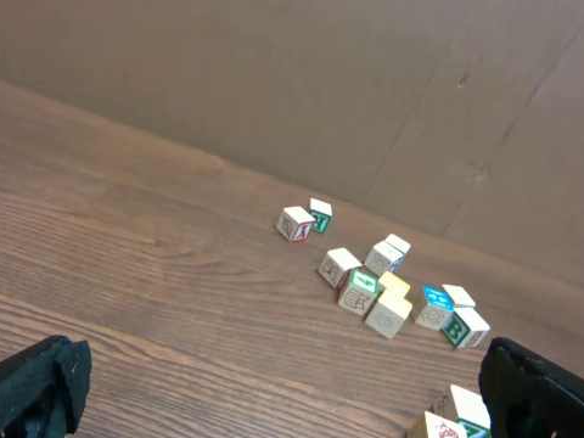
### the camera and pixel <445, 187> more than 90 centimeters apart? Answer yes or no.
no

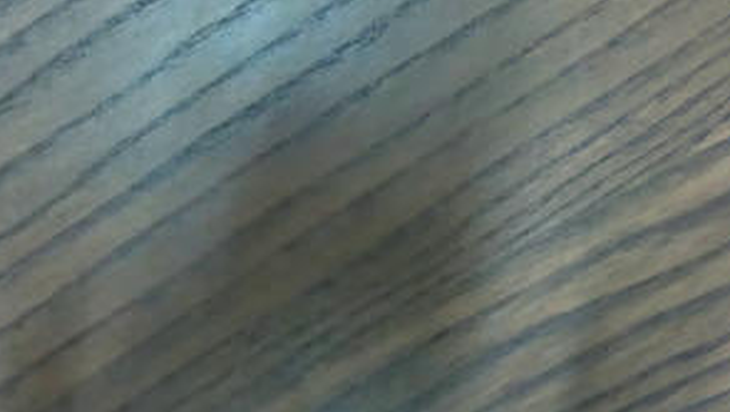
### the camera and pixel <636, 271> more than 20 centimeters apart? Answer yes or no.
no

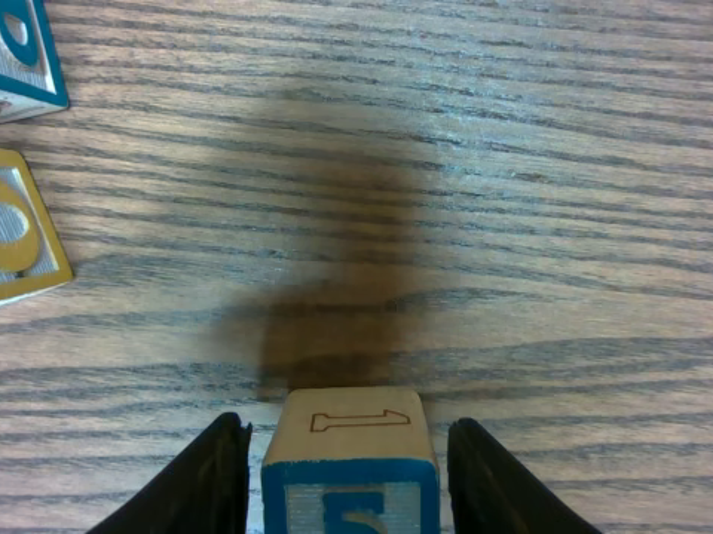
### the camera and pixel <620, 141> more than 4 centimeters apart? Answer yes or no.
yes

